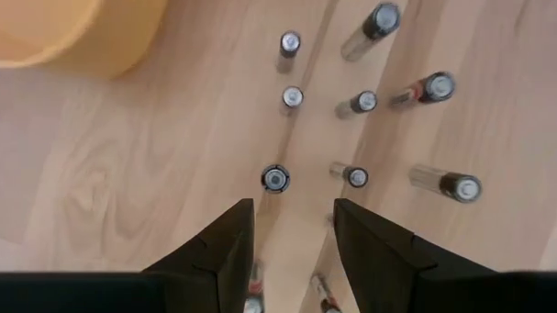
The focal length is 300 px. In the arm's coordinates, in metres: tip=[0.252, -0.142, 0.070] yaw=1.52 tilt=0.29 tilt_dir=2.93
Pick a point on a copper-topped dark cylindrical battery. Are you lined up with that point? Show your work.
Copper-topped dark cylindrical battery: pixel (431, 89)
Where the gripper would land: (284, 197)
Error right in the image ≈ 0.070 m
Error up in the image ≈ 0.051 m
Image right, in the arm's axes = (cos(yaw), sin(yaw)) = (cos(1.52), sin(1.52)) = (0.051, 0.999)
Image up, in the arm's axes = (-sin(yaw), cos(yaw)) = (-0.999, 0.051)
Move = error right × image right + error up × image up = 0.070 × (0.051, 0.999) + 0.051 × (-0.999, 0.051) = (-0.047, 0.073) m
Goal = tip + move = (0.252, -0.142) + (-0.047, 0.073) = (0.205, -0.069) m
Length of the move = √((-0.047)² + 0.073²) = 0.087 m
Lined up (within 0.02 m)? 0.087 ≥ 0.02, so no
